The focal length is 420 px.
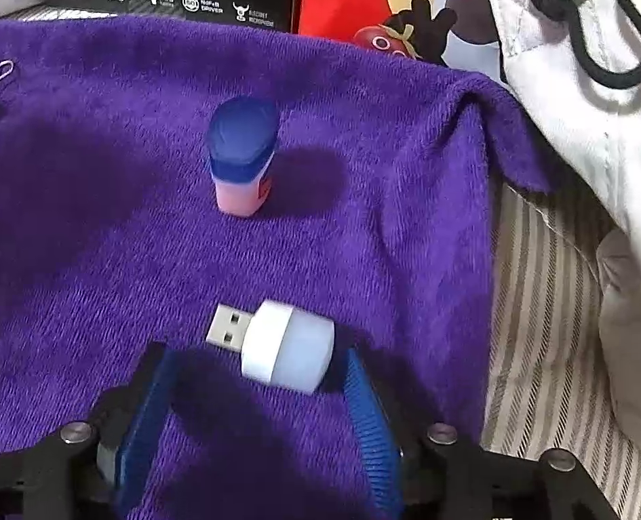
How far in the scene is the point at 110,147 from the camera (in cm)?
15.9

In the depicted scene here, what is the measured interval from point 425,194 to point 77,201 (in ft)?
0.44

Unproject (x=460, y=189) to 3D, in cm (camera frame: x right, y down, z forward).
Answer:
(4.9, -2.4, 13.7)

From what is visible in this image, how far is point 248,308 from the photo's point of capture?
13.2 cm

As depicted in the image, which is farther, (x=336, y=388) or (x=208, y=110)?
(x=208, y=110)

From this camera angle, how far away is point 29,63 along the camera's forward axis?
0.564 ft

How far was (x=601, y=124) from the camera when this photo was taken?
8.5 cm

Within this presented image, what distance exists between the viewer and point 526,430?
12.9 cm

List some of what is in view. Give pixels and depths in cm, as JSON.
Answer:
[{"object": "white USB night light", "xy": [285, 344], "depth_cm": 10.8}, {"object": "towel", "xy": [87, 261], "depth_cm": 13.3}, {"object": "blue cap", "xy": [241, 165], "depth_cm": 12.3}]

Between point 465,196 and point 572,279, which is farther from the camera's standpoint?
point 572,279

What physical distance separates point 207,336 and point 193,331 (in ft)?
0.04

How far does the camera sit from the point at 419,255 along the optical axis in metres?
0.14

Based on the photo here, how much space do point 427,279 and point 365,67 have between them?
9.0 centimetres

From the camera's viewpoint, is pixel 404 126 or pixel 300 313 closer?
pixel 300 313

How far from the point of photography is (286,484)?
10.7 cm

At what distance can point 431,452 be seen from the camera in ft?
0.24

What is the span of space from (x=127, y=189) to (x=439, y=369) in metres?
0.13

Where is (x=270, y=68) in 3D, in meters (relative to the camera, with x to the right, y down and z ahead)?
(-0.020, -0.083, 0.165)
